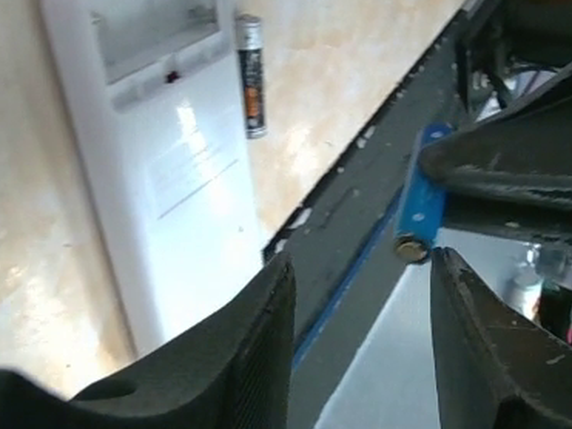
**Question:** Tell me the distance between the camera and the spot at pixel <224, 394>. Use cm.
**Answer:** 7.6

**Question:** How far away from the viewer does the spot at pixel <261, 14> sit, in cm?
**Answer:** 23.6

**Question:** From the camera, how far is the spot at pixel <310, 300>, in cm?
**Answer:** 32.3

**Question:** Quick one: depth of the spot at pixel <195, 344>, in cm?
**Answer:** 9.6

